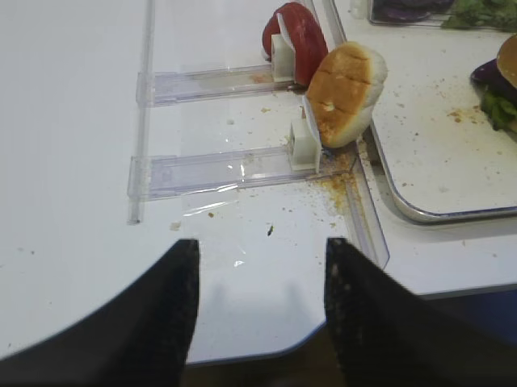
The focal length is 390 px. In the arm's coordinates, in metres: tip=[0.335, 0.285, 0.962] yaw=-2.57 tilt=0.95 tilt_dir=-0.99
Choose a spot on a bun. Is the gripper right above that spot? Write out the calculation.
Bun: pixel (345, 88)
Going straight down, the gripper lands at: (265, 360)
Gap right in the picture ≈ 0.071 m
Gap up in the picture ≈ 0.197 m
Picture right, in the arm's axes = (cos(yaw), sin(yaw)) = (cos(-2.57), sin(-2.57)) = (-0.841, -0.541)
Picture up, in the arm's axes = (-sin(yaw), cos(yaw)) = (0.541, -0.841)
Move = gap right * picture right + gap up * picture up = 0.071 * (-0.841, -0.541) + 0.197 * (0.541, -0.841) = (0.047, -0.204) m
Target = tip + move = (0.335, 0.285) + (0.047, -0.204) = (0.382, 0.081) m
Length of the move = sqrt(0.047^2 + (-0.204)^2) = 0.209 m
Lined up (within 0.02 m)? 0.209 >= 0.02, so no
